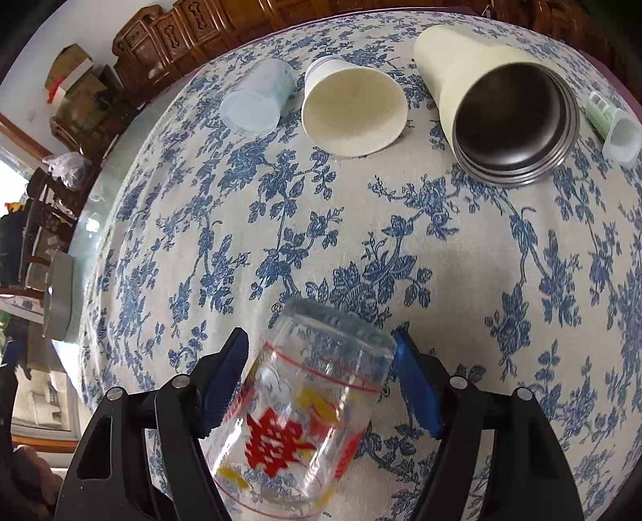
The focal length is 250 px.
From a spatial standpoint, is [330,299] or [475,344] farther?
[330,299]

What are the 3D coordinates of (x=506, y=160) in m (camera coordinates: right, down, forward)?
(0.128, -0.075, 0.120)

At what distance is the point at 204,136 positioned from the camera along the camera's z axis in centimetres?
26.1

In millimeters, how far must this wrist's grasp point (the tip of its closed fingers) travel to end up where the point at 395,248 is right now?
65

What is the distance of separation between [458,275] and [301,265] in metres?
0.094

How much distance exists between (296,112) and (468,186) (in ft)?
0.580

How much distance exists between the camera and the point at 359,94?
128 millimetres

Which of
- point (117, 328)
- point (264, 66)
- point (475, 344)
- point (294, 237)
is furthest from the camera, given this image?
point (117, 328)

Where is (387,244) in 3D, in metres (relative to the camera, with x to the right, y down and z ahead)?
(0.039, -0.015, 0.140)

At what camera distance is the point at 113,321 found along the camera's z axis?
215 millimetres

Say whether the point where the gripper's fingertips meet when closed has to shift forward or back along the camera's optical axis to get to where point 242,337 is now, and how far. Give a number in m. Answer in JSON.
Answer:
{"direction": "back", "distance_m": 0.020}

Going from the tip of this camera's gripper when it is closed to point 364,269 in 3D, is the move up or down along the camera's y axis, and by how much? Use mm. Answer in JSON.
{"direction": "up", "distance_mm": 37}

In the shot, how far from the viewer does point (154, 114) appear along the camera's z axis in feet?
1.476

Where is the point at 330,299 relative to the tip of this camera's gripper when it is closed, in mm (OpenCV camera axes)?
(5, -20, 12)

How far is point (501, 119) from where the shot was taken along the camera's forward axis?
0.369 feet

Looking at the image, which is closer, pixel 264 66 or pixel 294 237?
pixel 294 237

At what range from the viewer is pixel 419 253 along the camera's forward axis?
13.2 cm

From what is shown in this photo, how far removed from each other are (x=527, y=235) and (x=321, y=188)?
143mm

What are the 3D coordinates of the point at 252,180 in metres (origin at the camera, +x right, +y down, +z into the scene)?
(-0.057, -0.075, 0.193)

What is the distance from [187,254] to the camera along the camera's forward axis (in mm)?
195

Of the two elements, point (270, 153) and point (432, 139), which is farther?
point (270, 153)

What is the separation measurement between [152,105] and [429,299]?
0.890m

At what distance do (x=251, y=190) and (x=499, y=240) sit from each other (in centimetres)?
18.4

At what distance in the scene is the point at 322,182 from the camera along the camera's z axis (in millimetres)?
170

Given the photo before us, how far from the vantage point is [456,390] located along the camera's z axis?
0.069 m

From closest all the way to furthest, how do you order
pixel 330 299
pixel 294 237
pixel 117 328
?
pixel 330 299 < pixel 294 237 < pixel 117 328

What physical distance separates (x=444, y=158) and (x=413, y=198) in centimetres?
4.3
